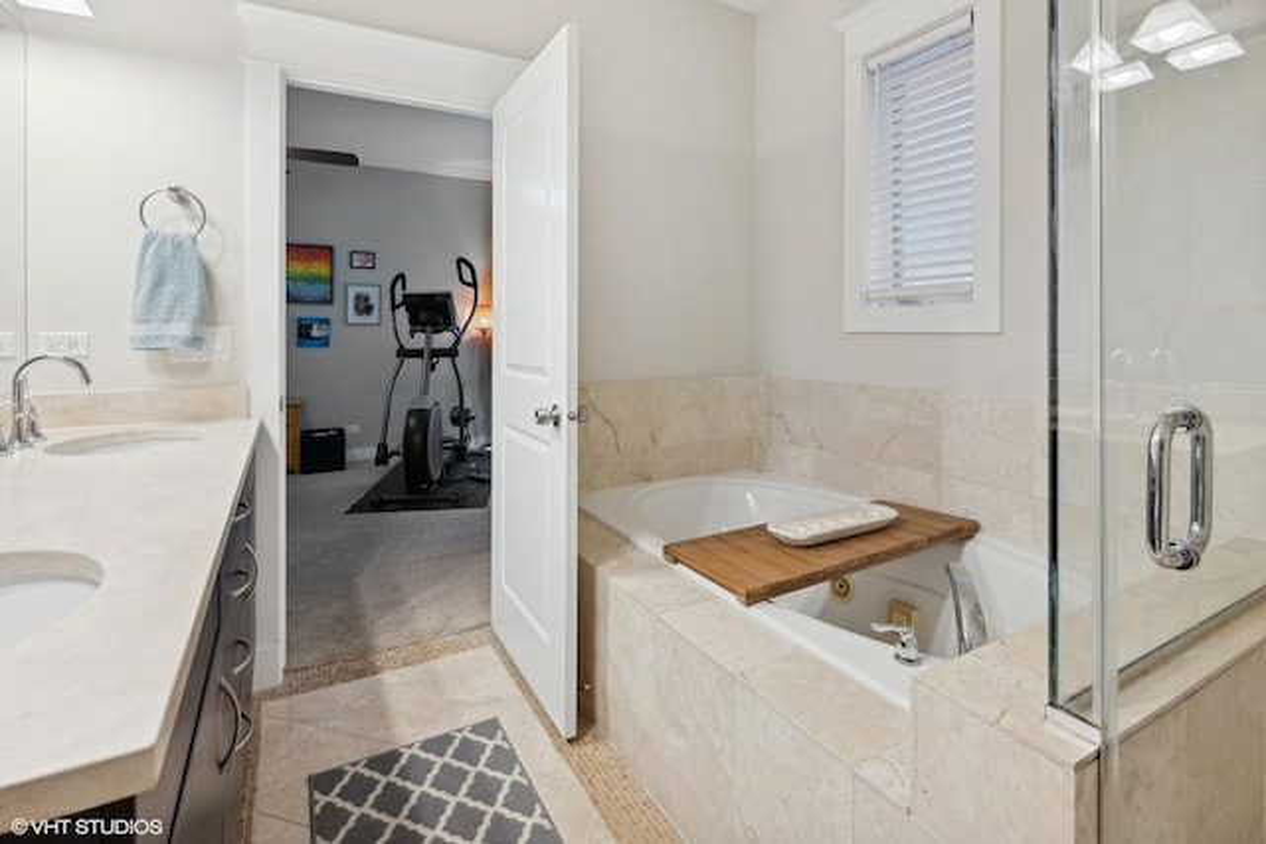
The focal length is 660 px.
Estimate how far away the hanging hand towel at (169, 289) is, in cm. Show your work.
Edges: (176, 232), (164, 349)
True size ≈ 36.0 cm
Size in pixels = √((176 - 164)² + (349 - 232)²) = 118 px
Depth = focal length × true size / size in pixels = 660 × 36.0 / 118 = 201.4 cm
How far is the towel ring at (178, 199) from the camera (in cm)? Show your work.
Edges: (137, 210), (206, 210)
True size ≈ 21.9 cm
Size in pixels = 206 - 137 = 69 px
Depth = focal length × true size / size in pixels = 660 × 21.9 / 69 = 209.5 cm
